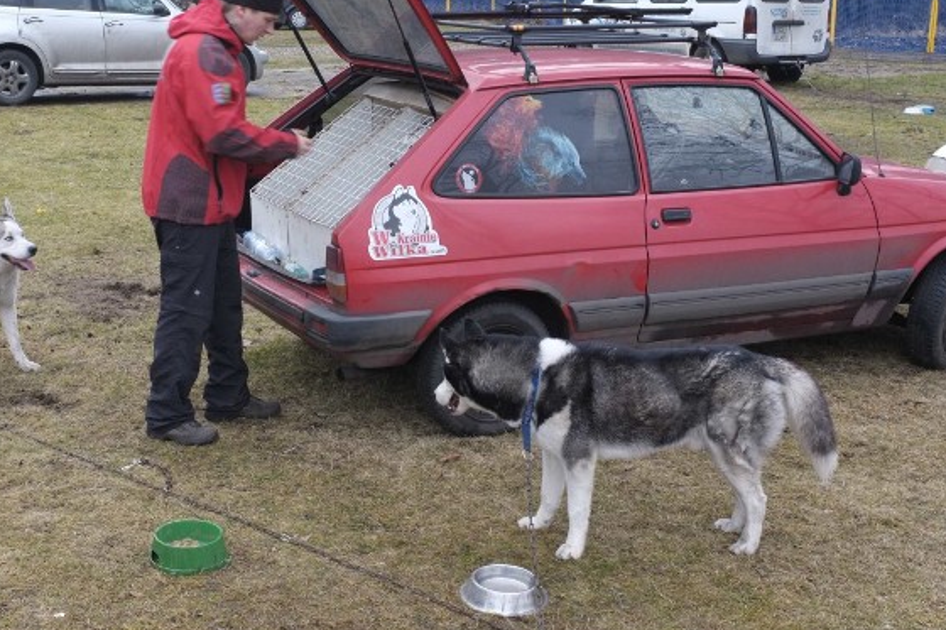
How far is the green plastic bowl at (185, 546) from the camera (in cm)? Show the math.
Edges: (150, 546), (227, 546)
True size: about 28.1 cm
Apparent size = 227 - 150 = 77 px
Focal length: about 1190 px
Depth = focal length * true size / apparent size = 1190 * 28.1 / 77 = 434.3 cm
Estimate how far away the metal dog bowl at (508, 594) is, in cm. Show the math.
Edges: (461, 586), (547, 600)
True size: about 30.5 cm
Apparent size = sqrt((547 - 461)^2 + (600 - 586)^2) = 87 px
Depth = focal length * true size / apparent size = 1190 * 30.5 / 87 = 417.2 cm
